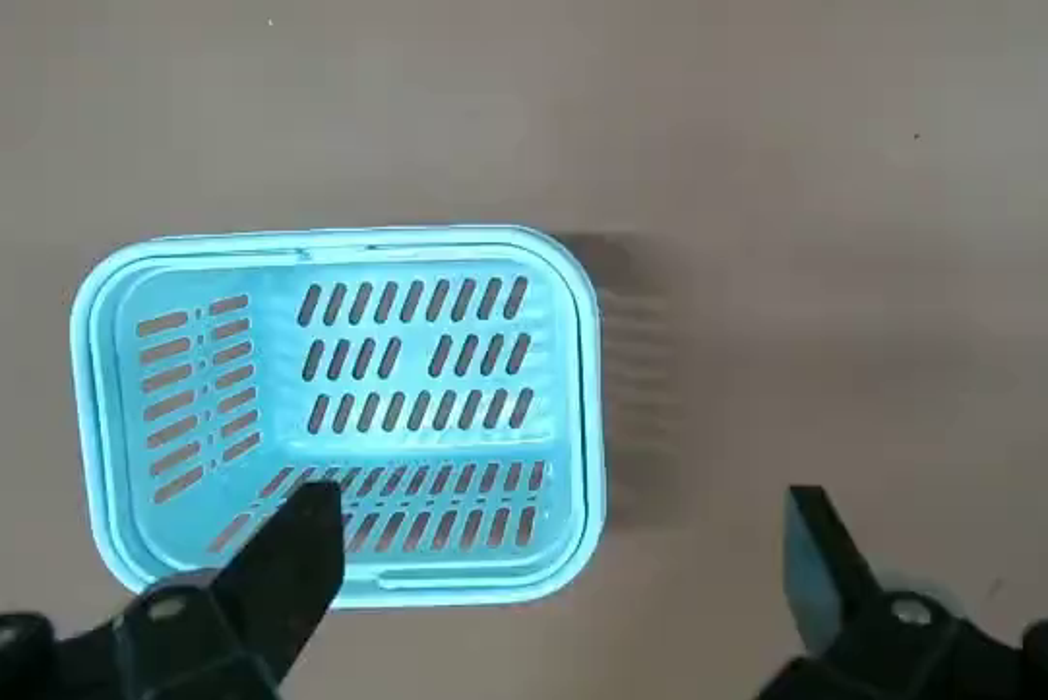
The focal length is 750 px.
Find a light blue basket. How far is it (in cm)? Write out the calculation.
Pixel: (585, 361)
Edges: (80, 427), (601, 411)
Apparent size = sqrt((601 - 80)^2 + (427 - 411)^2) = 521 px
Real size: about 32.3 cm
Depth = focal length * real size / apparent size = 750 * 32.3 / 521 = 46.5 cm
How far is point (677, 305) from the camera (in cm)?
62.8
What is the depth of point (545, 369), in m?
0.633
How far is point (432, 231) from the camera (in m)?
0.446
